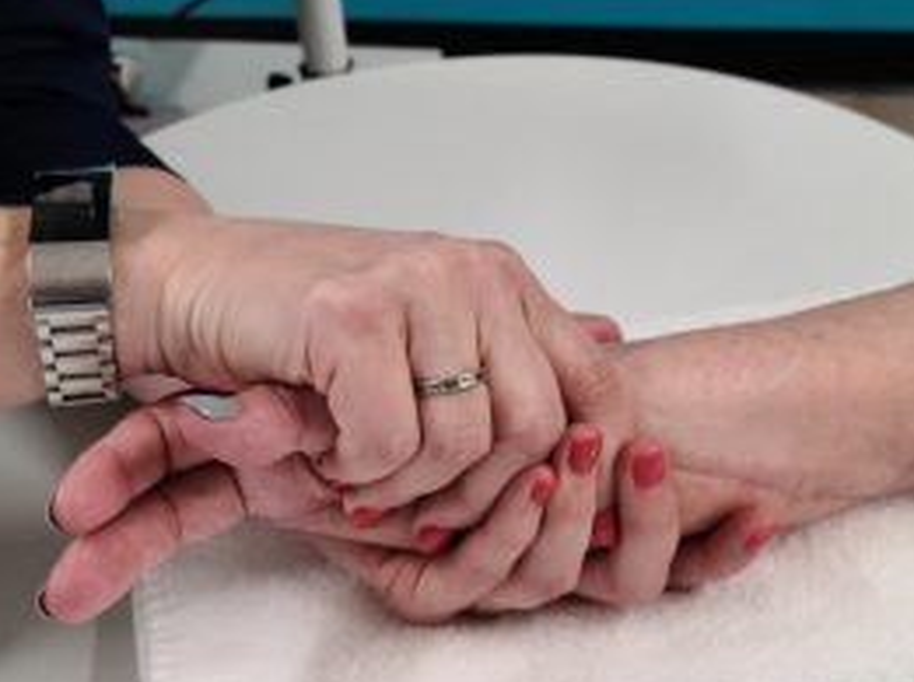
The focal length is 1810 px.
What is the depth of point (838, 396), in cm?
55.3
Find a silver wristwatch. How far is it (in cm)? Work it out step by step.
Position in the image: (75, 285)
Edge pixels: (68, 173), (78, 403)
Size in pixels = √((78 − 68)² + (403 − 173)²) = 230 px
True size ≈ 6.1 cm
Depth = focal length × true size / size in pixels = 1810 × 6.1 / 230 = 48.0 cm
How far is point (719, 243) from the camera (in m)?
0.646
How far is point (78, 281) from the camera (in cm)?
47.5
